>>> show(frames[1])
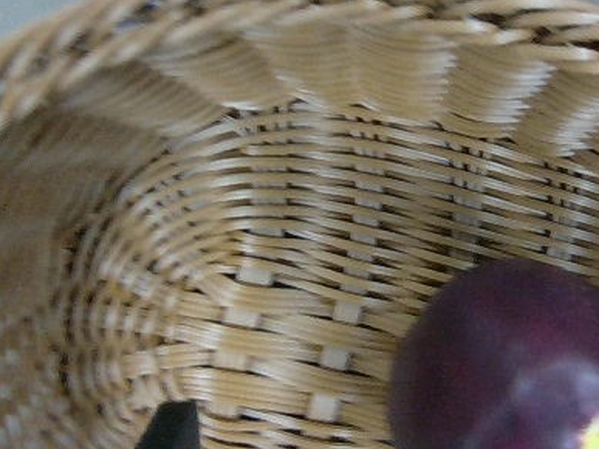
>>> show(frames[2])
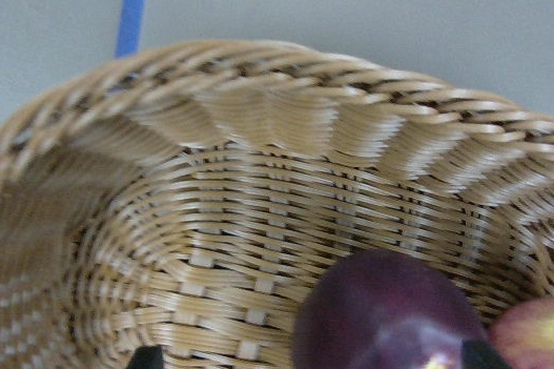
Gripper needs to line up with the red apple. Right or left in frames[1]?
right
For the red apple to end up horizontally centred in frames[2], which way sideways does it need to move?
left
